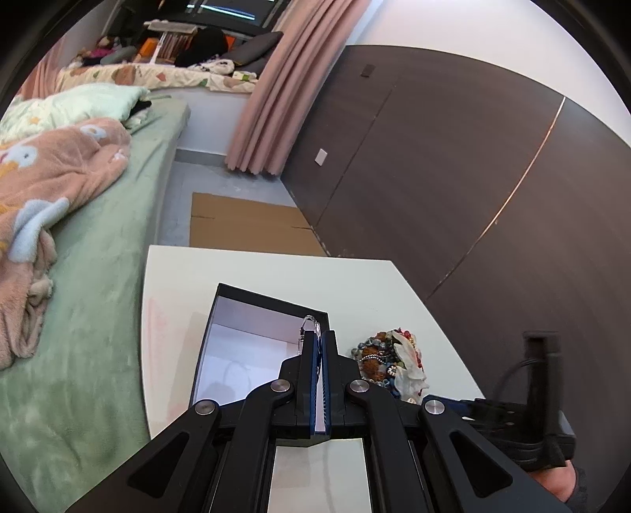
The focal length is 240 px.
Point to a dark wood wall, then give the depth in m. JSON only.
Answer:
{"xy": [454, 166], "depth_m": 0.674}

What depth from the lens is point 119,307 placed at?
0.598 feet

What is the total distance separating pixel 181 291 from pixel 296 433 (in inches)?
8.56

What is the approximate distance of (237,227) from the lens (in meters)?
1.096

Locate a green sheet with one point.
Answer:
[99,316]

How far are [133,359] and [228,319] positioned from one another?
0.105 metres

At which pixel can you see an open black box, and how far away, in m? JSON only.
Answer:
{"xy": [252, 300], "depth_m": 0.206}

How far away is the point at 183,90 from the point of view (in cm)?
99.0

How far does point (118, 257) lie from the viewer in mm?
217

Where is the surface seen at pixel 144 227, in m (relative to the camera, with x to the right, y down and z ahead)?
(-0.256, -0.069, 0.290)

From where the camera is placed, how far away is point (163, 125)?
59.0 cm

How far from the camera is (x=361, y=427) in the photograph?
0.215ft

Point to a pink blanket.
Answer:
(47, 190)

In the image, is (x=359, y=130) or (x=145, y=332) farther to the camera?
(x=359, y=130)

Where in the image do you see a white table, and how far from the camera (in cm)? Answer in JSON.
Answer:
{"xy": [276, 272], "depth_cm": 32.2}

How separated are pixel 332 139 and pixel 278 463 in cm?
142.5

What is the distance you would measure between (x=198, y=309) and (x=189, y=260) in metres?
0.074

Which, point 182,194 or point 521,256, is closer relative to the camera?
point 521,256

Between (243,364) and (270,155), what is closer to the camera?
(243,364)

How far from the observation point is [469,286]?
645 millimetres

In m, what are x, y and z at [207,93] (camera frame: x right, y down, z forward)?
(-0.687, -1.128, 1.083)

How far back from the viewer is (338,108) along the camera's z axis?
118.1 centimetres
